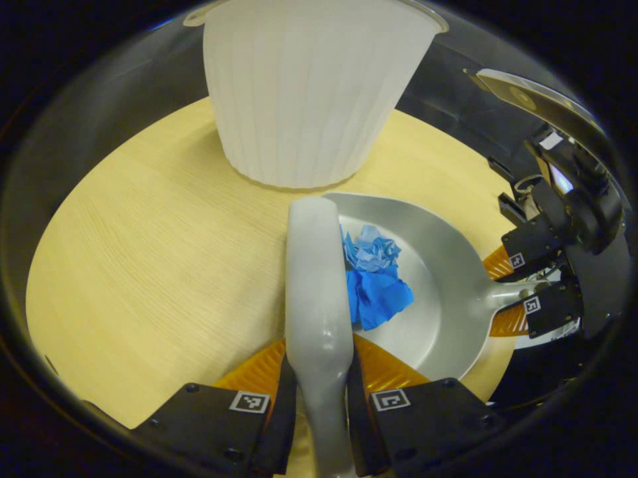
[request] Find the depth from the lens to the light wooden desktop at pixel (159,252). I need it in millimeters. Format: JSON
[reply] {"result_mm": 201}
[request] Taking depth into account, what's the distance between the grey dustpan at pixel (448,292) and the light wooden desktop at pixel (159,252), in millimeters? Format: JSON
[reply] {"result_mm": 341}
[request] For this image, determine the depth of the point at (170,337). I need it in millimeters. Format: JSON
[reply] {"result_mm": 158}
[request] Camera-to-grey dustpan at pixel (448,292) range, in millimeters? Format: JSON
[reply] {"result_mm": 202}
